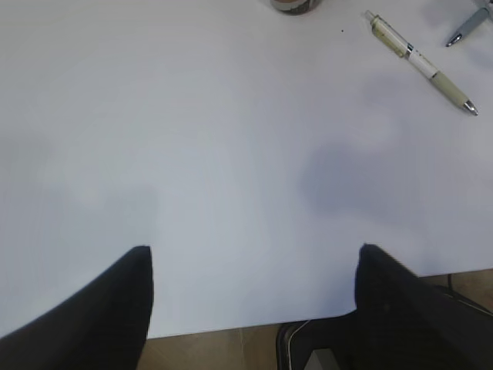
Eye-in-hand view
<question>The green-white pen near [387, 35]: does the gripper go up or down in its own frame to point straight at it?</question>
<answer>up</answer>
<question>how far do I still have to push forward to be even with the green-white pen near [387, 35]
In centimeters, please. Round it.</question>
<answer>around 31 cm</answer>
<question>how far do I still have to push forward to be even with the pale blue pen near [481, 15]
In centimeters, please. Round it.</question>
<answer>around 32 cm</answer>
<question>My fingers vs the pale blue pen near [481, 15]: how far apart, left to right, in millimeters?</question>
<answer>right by 232 mm</answer>
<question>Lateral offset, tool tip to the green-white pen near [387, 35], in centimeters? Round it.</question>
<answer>right by 14 cm</answer>
